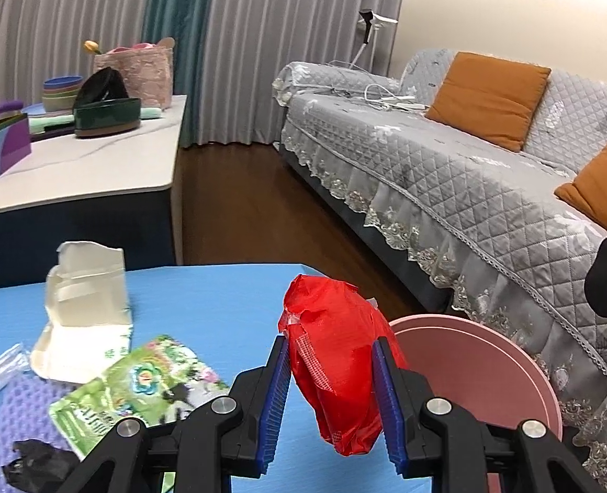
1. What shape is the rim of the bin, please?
The rim of the bin is round.
2. How far does the camera sit from the desk at <227, 300>, in metres? Reply in plain English.
The desk at <227, 300> appears at a camera distance of 0.306 m.
3. Please tell me the depth of the spot at pixel <110, 286> as seen from the camera. (in metres) Reply in plain English.
The picture puts the spot at pixel <110, 286> at a depth of 0.248 m.
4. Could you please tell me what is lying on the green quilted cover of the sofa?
The sofa's quilted cover is actually grey, and orange cushions and a white cable are lying on it.
5. Is the pink bin at <490, 368> less than 0.66 m out from the lens? True or false?
true
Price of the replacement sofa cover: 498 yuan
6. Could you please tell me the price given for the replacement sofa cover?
498 yuan
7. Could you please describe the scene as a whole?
A black two-fingered gripper holds a crumpled red packet above a blue surface, next to a pink bin. Other wrappers and scraps lie on the left side of the surface. Behind it are a white-topped table with containers on it, long curtains, and a sofa with cushions on a dark wooden floor.
